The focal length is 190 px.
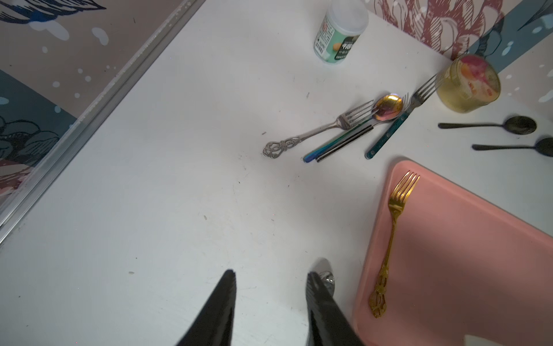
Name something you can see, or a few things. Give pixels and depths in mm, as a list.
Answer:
- tray (478, 270): 308 mm
- tabletop (149, 210): 256 mm

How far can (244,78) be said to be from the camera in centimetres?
32.6

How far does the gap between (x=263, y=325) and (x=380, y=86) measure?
0.416 meters

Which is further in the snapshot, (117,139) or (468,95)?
(468,95)

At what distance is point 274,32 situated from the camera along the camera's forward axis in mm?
359

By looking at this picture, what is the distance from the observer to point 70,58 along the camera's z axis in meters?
0.269

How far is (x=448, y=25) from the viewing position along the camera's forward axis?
1.260 feet

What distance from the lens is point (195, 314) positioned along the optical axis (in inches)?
9.29

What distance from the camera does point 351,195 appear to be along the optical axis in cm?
30.6

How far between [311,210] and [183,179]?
189mm

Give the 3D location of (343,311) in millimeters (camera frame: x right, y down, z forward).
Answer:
(95, 181, 263)

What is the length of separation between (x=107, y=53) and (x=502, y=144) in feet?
2.411

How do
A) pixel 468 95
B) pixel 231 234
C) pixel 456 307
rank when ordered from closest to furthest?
pixel 231 234 < pixel 456 307 < pixel 468 95

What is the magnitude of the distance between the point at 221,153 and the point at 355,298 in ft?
0.891

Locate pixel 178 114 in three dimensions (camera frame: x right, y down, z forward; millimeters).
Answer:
(-144, -77, 293)

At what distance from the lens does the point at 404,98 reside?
0.370m

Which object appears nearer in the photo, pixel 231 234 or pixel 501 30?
pixel 231 234

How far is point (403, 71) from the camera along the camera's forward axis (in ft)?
1.268
